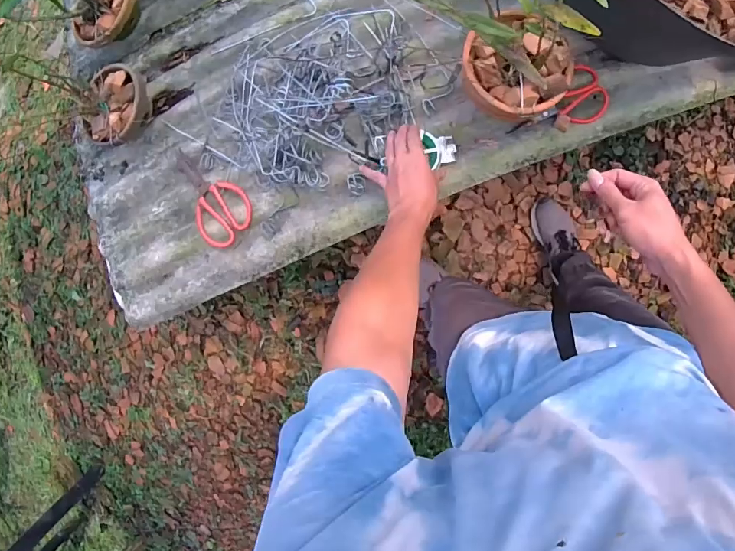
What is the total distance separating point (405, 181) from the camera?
25.13 inches

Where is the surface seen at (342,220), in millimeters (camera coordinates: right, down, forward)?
(-43, -89, 771)

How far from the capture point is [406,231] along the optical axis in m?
0.573

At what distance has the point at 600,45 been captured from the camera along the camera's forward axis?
660 mm

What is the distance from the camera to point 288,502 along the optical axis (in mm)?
277

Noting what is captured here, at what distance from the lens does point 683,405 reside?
1.056 feet

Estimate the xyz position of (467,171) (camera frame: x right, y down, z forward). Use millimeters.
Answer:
(158, -167, 736)

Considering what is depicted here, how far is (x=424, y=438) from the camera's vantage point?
1.370m

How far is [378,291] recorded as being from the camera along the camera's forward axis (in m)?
0.458

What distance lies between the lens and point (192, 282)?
0.808 metres

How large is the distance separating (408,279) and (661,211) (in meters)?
0.283

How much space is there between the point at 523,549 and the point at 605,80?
0.735 meters

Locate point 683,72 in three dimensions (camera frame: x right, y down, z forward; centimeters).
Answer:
(54.9, -37.2, 65.0)

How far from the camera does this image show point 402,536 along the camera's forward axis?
9.32 inches

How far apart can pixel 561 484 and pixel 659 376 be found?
0.203m

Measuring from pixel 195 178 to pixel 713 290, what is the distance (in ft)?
2.538
